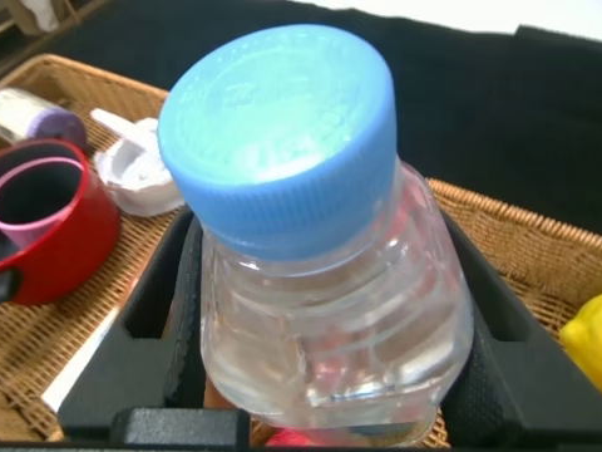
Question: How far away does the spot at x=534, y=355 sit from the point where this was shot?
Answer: 0.09 m

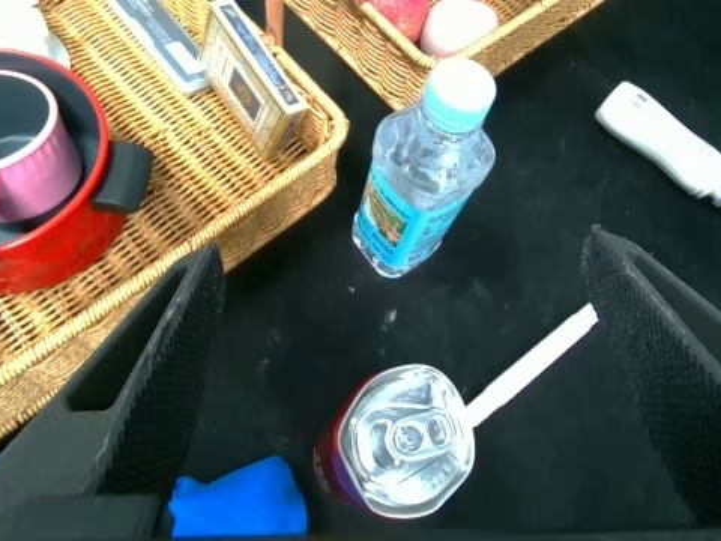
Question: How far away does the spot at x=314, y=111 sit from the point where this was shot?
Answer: 0.34 m

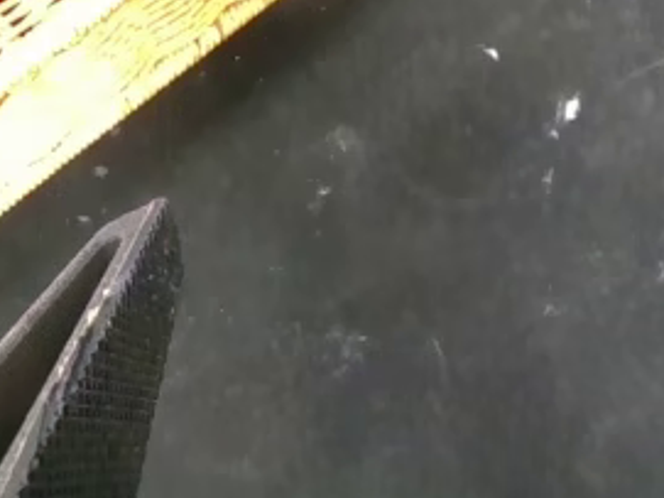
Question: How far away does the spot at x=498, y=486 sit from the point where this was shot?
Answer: 0.26 m

